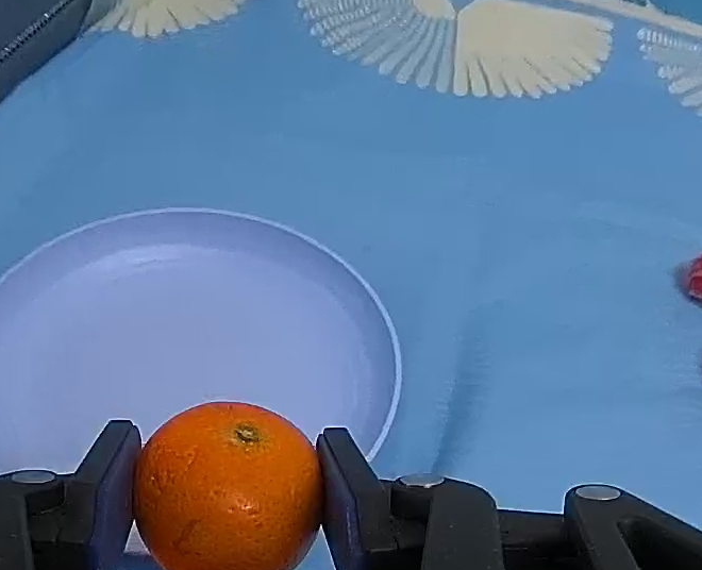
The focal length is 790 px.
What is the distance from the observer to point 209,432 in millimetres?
130

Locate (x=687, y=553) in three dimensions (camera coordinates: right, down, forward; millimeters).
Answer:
(39, 30, 81)

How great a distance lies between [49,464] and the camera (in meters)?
0.321

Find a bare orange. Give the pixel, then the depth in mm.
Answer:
(229, 497), 122 mm

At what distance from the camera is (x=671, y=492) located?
0.340m

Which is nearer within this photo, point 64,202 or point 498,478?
point 498,478

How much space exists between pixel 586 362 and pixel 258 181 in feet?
0.736

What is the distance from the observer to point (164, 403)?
1.160ft

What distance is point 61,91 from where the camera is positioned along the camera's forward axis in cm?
53.1

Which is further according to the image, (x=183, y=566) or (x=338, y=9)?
(x=338, y=9)

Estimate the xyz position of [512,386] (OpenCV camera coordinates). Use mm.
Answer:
(80, 50, 383)

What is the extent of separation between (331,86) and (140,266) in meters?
0.230

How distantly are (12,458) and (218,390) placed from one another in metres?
0.099

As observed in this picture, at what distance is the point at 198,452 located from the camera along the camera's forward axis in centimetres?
12.7

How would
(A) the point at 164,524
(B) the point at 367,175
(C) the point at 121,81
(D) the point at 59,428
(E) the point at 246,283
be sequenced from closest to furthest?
(A) the point at 164,524, (D) the point at 59,428, (E) the point at 246,283, (B) the point at 367,175, (C) the point at 121,81

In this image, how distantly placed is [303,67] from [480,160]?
161mm

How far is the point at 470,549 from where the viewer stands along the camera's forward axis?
83mm

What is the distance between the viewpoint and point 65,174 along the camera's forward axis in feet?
1.551
